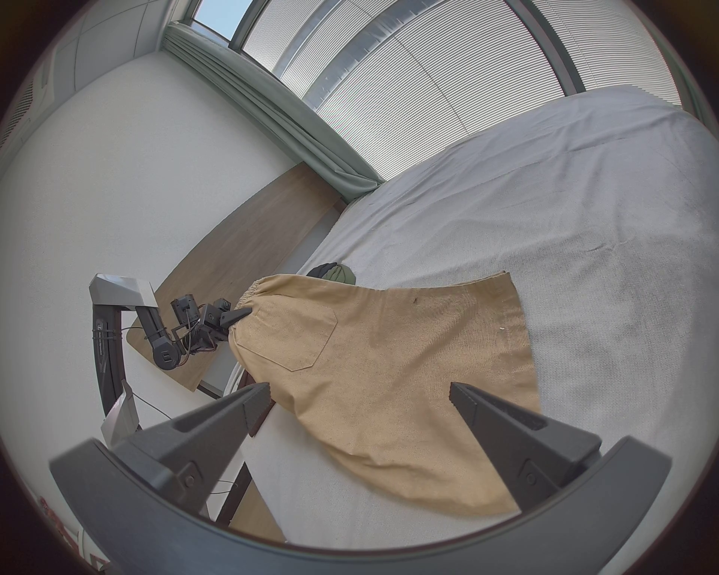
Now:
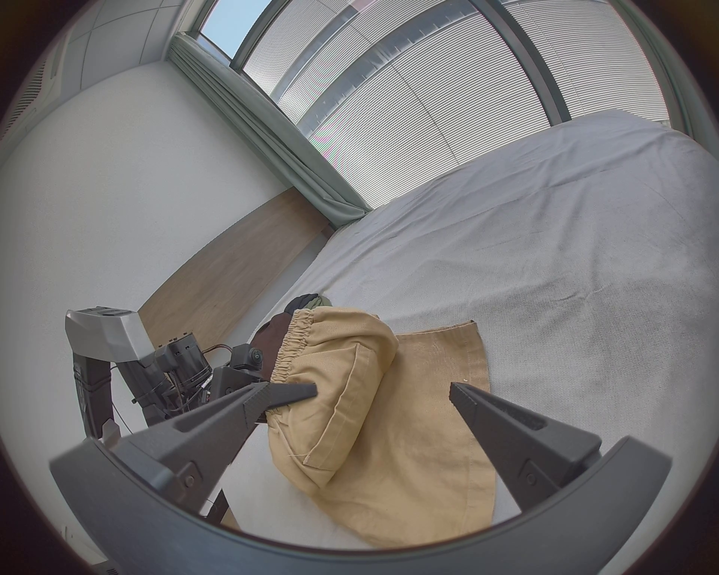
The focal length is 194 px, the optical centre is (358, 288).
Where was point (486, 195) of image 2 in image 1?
[506, 159]
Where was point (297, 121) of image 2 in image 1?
[300, 98]
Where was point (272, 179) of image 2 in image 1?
[280, 156]
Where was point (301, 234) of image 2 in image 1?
[313, 209]
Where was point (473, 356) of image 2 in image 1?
[508, 305]
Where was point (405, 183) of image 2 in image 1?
[418, 153]
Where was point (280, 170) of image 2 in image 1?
[289, 145]
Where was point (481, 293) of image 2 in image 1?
[510, 247]
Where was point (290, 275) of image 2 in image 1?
[304, 250]
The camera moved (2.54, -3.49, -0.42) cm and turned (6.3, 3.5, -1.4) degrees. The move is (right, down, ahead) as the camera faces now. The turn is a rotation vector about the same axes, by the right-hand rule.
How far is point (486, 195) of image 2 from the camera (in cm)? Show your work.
In image 1: (506, 159)
Lens distortion: too large to triangulate
Depth by eye ≈ 44.6 cm
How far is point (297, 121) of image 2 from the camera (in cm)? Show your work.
In image 1: (300, 98)
Lens distortion: too large to triangulate
Depth by eye ≈ 102.7 cm
